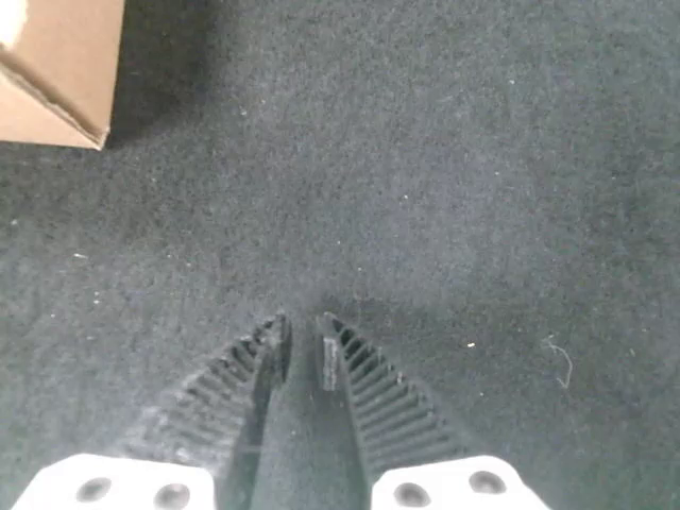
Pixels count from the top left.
What is the distance between the surface at x=89, y=267 and the surface at x=69, y=438, measured point to point?
A: 10 cm B: 22 cm C: 5 cm
C
How far off is the surface at x=474, y=140 from whoever took this picture?
A: 15 cm B: 32 cm
A
In this image, is the surface at x=628, y=485 over 30 cm away from the camera?
A: Yes B: No
B
